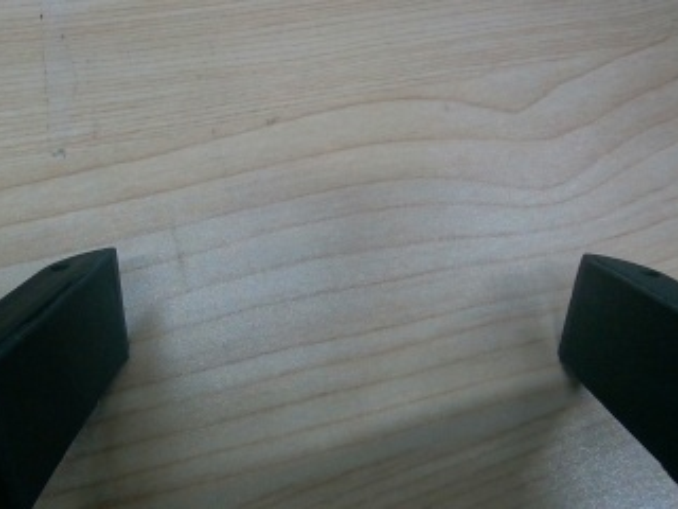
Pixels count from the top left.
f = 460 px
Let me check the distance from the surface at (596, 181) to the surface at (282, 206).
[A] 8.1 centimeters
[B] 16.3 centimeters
A

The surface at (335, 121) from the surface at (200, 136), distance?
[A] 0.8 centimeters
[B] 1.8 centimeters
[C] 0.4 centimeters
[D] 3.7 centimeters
D

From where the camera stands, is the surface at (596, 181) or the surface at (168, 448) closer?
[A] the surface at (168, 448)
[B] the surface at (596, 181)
A

